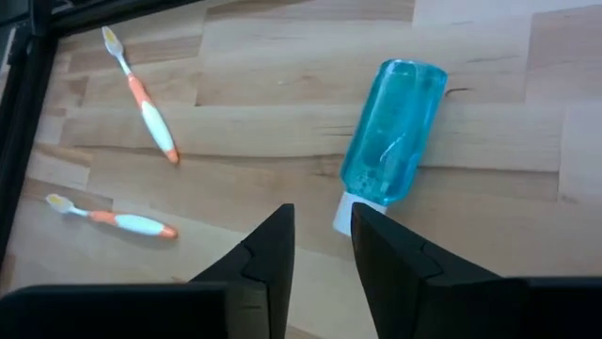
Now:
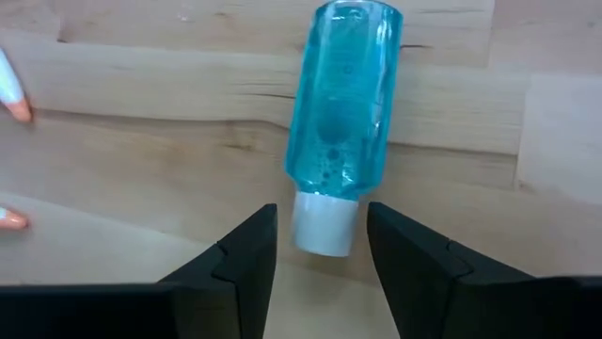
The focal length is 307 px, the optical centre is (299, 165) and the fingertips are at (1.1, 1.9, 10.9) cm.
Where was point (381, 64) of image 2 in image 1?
[421, 106]
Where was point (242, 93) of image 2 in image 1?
[323, 134]
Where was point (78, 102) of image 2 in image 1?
[209, 147]
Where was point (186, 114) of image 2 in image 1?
[284, 152]
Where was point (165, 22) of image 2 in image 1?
[266, 86]
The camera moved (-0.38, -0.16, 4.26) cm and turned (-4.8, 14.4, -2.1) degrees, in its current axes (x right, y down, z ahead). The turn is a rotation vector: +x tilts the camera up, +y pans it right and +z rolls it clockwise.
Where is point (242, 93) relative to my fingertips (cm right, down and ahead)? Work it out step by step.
Match in image 1: (323, 134)
Lens distortion: small
With the camera's turn undone = (323, 134) rotated by (4.8, -14.4, 2.1) degrees = (247, 107)
Shift in y = 107 − 93 = 14 px
Pixels from centre = 107 − 165 = -58 px
Depth = (focal length × move down − pixels from centre × move ahead) / shift = (307 × (-0.16) − (-58) × 4.26) / 14 = (-49.12 − (-247.08)) / 14 = 197.96 / 14 = 14.1 cm
Right of the camera = (x − centre x) × depth / focal length = (242 − 299) × 14.1 / 307 = -2.6 cm
Down from the camera = (y − centre y) × depth / focal length = (93 − 165) × 14.1 / 307 = -3.3 cm
Offset = (right, down, depth) − fingertips = (-2.6, -3.3, 14.1) − (1.1, 1.9, 10.9) = (-3.7, -5.2, 3.2) cm
Between the fingers? no
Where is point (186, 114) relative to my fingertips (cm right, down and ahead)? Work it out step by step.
Match in image 1: (284, 152)
Lens distortion: small
With the camera's turn undone = (284, 152) rotated by (4.8, -14.4, 2.1) degrees = (205, 123)
Shift in x = 205 − 186 = 19 px
Pixels from centre = 205 − 299 = -94 px
Depth = (focal length × move right − pixels from centre × move ahead) / shift = (307 × (-0.38) − (-94) × 4.26) / 19 = (-116.66 − (-400.44)) / 19 = 283.78 / 19 = 14.9 cm
Right of the camera = (x − centre x) × depth / focal length = (186 − 299) × 14.9 / 307 = -5.5 cm
Down from the camera = (y − centre y) × depth / focal length = (114 − 165) × 14.9 / 307 = -2.5 cm
Offset = (right, down, depth) − fingertips = (-5.5, -2.5, 14.9) − (1.1, 1.9, 10.9) = (-6.6, -4.4, 4.0) cm
Between the fingers? no
